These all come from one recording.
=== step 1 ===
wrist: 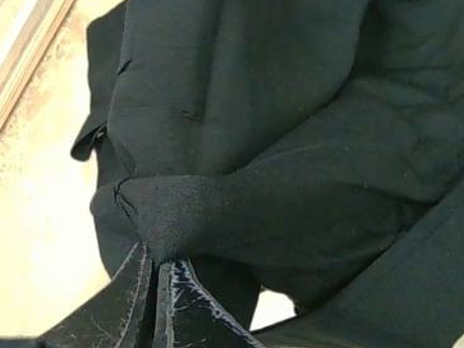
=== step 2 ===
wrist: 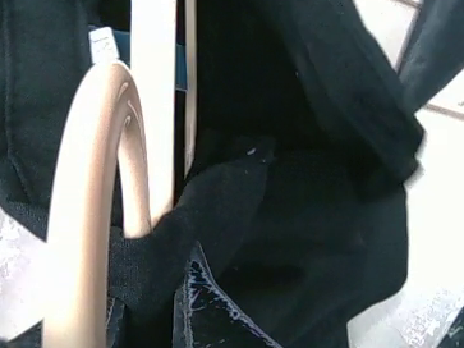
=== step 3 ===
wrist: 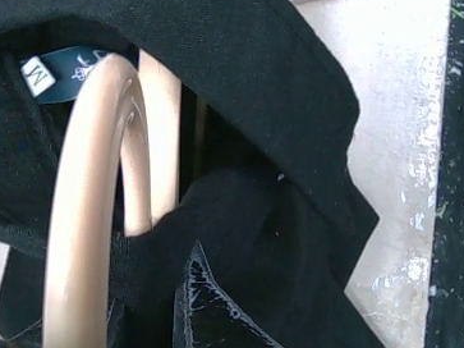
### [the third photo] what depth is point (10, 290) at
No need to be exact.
37 cm

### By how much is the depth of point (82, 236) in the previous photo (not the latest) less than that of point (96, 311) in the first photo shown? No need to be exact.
3 cm

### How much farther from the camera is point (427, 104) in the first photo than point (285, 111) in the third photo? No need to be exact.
17 cm

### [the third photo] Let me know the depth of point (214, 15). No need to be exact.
12 cm

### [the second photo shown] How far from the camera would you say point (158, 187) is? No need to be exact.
13 cm

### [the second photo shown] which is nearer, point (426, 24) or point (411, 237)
Point (426, 24)

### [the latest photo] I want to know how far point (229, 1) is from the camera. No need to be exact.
13 cm

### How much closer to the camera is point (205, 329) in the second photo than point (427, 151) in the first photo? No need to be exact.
22 cm

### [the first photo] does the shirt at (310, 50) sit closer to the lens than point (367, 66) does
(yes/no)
Yes

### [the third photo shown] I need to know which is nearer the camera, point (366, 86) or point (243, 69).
Point (243, 69)

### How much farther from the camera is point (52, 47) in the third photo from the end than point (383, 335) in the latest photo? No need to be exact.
9 cm

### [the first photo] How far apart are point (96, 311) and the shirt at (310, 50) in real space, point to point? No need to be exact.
21 cm

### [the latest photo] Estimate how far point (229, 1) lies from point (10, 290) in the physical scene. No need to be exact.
32 cm

